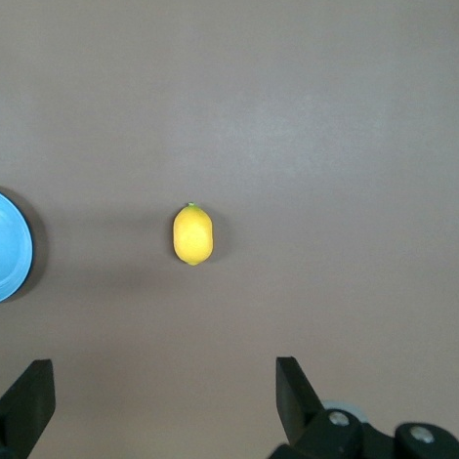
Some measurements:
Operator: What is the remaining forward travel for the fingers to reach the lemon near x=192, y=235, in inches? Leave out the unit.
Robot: 14.7
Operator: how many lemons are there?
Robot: just one
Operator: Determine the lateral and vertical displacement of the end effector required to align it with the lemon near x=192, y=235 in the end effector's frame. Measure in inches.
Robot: right by 0.7 / up by 0.1
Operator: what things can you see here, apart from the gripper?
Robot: a lemon and a blue round object
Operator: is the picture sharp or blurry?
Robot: mostly sharp
